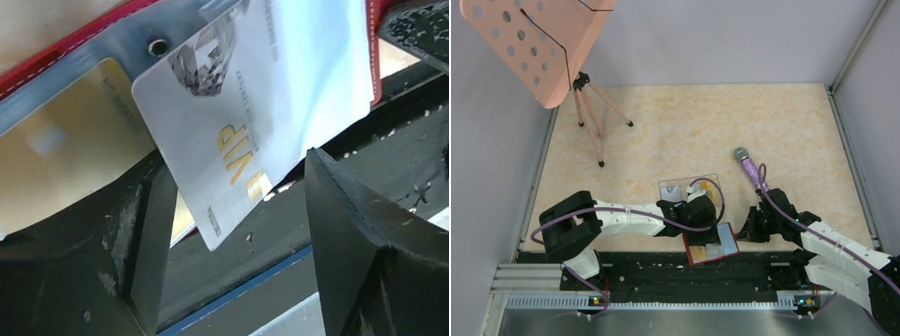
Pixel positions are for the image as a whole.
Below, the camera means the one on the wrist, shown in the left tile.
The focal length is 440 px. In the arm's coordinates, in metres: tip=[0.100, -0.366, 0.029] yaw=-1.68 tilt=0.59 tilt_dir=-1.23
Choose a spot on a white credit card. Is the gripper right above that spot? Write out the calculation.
White credit card: pixel (246, 113)
Going straight down, the gripper lands at: (235, 157)
Gap right in the image ~ 0.006 m
Gap up in the image ~ 0.016 m
Image right, in the arm's axes = (cos(yaw), sin(yaw)) = (cos(-1.68), sin(-1.68)) = (-0.109, -0.994)
Image up, in the arm's axes = (-sin(yaw), cos(yaw)) = (0.994, -0.109)
Move = gap right * image right + gap up * image up = 0.006 * (-0.109, -0.994) + 0.016 * (0.994, -0.109) = (0.015, -0.008) m
Goal = tip + move = (0.100, -0.366) + (0.015, -0.008) = (0.115, -0.374) m
Length of the move = sqrt(0.015**2 + (-0.008)**2) = 0.017 m
Lined up (within 0.02 m)? 0.017 < 0.02, so yes
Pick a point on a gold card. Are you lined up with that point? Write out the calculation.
Gold card: pixel (42, 153)
Going straight down, the gripper lands at: (235, 157)
Gap right in the image ~ -0.056 m
Gap up in the image ~ 0.015 m
Image right, in the arm's axes = (cos(yaw), sin(yaw)) = (cos(-1.68), sin(-1.68)) = (-0.109, -0.994)
Image up, in the arm's axes = (-sin(yaw), cos(yaw)) = (0.994, -0.109)
Move = gap right * image right + gap up * image up = -0.056 * (-0.109, -0.994) + 0.015 * (0.994, -0.109) = (0.021, 0.054) m
Goal = tip + move = (0.100, -0.366) + (0.021, 0.054) = (0.121, -0.312) m
Length of the move = sqrt(0.021**2 + 0.054**2) = 0.058 m
Lined up (within 0.02 m)? 0.058 >= 0.02, so no
